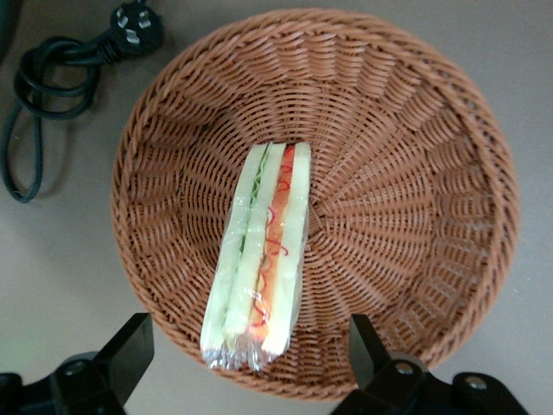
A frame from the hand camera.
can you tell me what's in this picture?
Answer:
a plastic-wrapped sandwich sits in a round brown wicker basket on a grey surface, with a coiled black power cord at the upper left and two black gripper fingers at the bottom.
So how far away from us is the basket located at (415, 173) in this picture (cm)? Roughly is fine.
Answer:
26 cm.
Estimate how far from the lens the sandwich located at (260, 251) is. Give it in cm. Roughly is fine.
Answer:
21 cm.
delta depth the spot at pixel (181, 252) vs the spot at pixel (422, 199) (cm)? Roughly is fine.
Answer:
4 cm.
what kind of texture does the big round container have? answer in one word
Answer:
woven
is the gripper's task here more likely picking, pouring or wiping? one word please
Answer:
picking
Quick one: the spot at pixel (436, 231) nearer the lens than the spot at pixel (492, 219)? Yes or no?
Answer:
No.
